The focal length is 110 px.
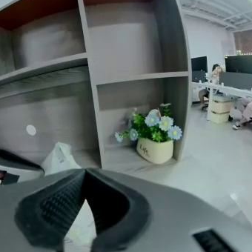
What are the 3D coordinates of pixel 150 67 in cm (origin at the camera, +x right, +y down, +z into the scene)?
(9.4, -20.1, 37.8)

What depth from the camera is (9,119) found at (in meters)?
0.310

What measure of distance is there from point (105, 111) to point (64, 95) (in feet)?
0.526

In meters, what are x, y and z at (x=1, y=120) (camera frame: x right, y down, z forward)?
(-0.551, -0.008, 0.298)

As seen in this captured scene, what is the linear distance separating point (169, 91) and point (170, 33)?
7.13 inches

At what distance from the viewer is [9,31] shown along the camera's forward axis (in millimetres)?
169

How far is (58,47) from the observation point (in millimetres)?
270

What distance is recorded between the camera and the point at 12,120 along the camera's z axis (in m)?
0.316

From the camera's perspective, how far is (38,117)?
13.58 inches

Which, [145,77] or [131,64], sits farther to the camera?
[131,64]

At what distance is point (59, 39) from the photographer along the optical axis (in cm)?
26.0

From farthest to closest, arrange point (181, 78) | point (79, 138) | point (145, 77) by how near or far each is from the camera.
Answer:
1. point (79, 138)
2. point (181, 78)
3. point (145, 77)

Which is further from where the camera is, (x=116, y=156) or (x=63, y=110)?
(x=116, y=156)

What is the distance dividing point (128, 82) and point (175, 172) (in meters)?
0.326

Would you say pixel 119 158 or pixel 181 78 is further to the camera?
pixel 119 158

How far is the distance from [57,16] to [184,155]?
64.9 centimetres

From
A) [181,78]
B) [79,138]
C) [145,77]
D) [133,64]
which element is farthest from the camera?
[79,138]

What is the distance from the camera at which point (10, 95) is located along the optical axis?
272 mm

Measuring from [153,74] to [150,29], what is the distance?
21.6cm

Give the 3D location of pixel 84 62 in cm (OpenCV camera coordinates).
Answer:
(-10.3, -17.1, 25.7)

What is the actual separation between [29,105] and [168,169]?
549mm

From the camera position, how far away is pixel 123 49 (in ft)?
1.088

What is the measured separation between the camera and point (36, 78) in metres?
0.276
